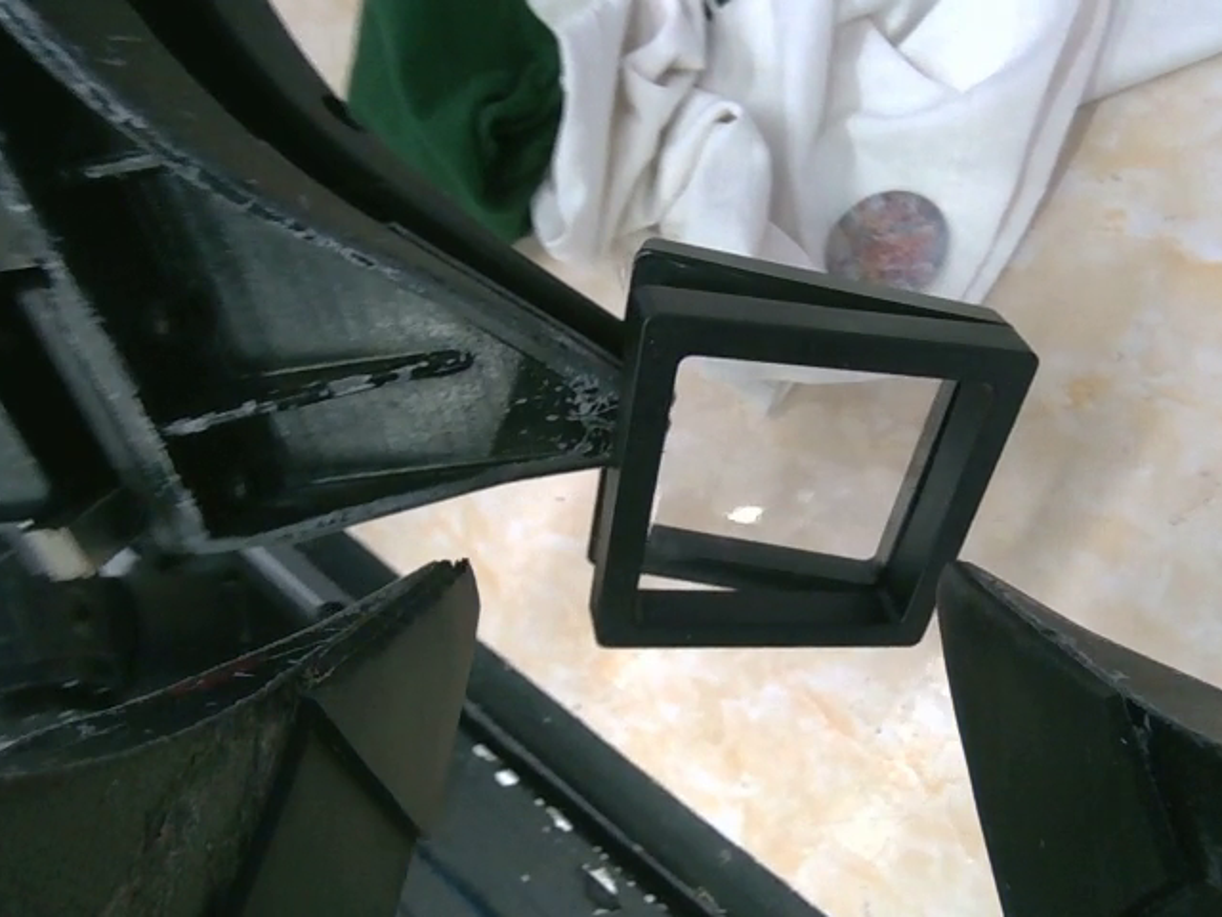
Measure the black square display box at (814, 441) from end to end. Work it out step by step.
Real size ≈ 7.1 cm
Opposite edges: (782, 644), (840, 282)
Size in the image = √((840 - 782)² + (644 - 282)²) = 367 px
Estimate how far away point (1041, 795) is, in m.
0.101
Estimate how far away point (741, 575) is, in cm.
17.0
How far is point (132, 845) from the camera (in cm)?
6.2
